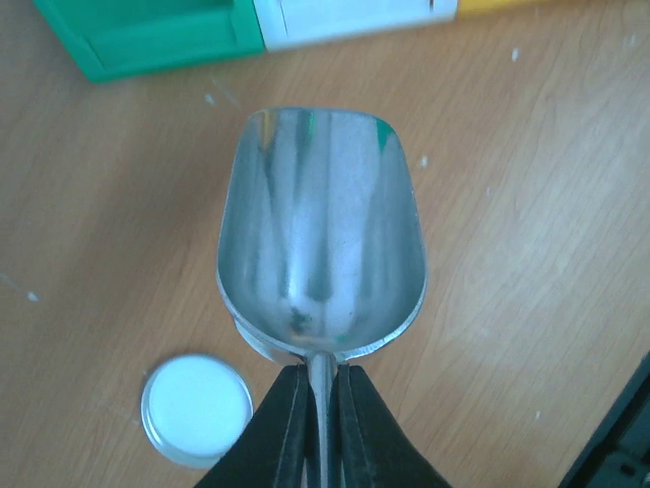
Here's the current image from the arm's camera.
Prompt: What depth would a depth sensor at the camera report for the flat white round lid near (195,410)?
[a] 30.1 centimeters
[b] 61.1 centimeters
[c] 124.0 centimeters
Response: a

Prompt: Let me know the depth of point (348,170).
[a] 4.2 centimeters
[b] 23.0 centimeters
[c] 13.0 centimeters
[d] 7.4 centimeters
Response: c

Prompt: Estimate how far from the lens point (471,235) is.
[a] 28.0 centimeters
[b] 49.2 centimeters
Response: a

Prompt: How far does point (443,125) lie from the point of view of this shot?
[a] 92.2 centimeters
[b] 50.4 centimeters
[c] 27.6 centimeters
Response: c

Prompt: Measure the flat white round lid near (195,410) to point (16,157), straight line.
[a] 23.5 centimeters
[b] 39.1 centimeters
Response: a

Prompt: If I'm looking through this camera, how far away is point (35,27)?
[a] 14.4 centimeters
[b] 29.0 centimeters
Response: b

